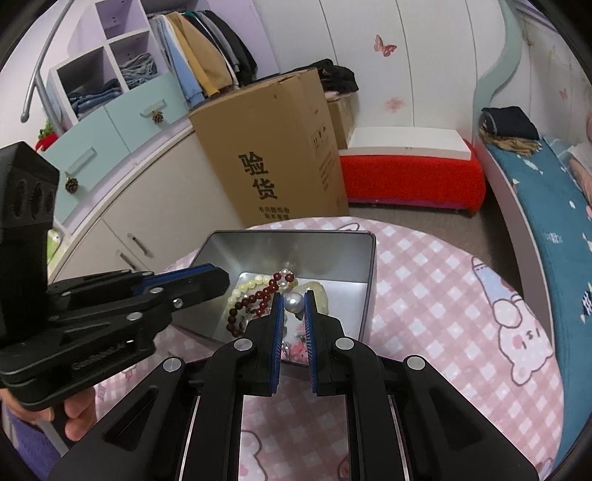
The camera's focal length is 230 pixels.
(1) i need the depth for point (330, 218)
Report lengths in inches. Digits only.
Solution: 10.5
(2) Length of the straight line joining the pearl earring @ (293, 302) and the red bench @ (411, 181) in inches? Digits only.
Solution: 43.9
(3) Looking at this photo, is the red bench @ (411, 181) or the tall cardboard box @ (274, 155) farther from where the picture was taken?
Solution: red bench
